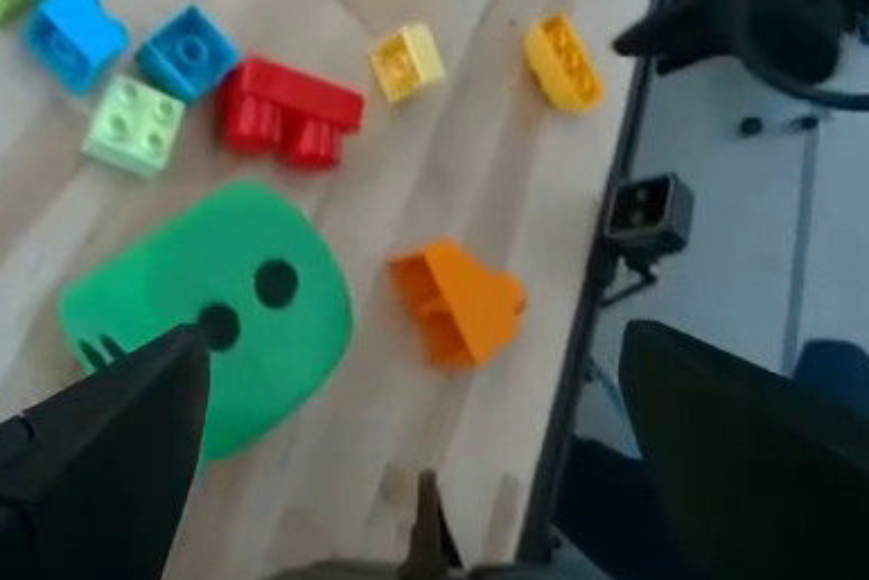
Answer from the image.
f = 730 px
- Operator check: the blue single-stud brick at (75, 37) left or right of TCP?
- Left.
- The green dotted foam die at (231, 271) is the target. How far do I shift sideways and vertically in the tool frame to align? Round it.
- 5 cm left / 4 cm down.
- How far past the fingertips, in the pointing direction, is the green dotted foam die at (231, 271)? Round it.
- About 13 cm.
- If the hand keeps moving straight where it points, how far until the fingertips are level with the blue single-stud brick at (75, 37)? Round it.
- About 20 cm.
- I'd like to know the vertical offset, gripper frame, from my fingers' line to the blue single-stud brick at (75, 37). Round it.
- 3 cm up.
